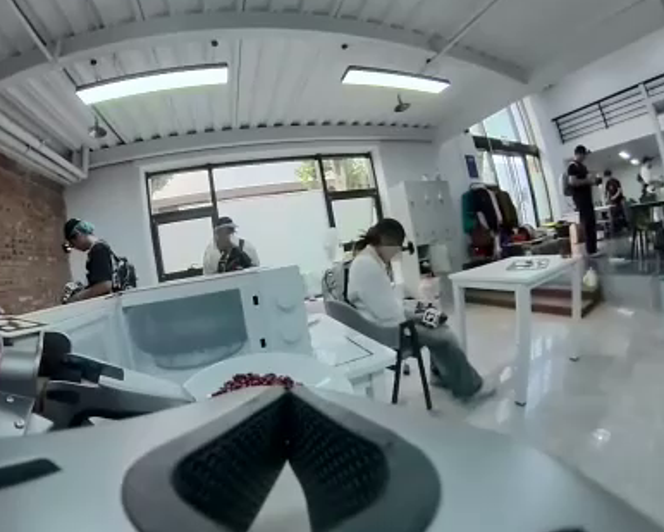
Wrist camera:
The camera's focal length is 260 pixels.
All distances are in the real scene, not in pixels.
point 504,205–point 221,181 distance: 386 centimeters
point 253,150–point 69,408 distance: 324 centimeters
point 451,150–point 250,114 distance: 293 centimeters
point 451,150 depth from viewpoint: 364 centimeters
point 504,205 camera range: 340 centimeters
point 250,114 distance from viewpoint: 245 centimeters
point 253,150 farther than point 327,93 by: 49 centimeters
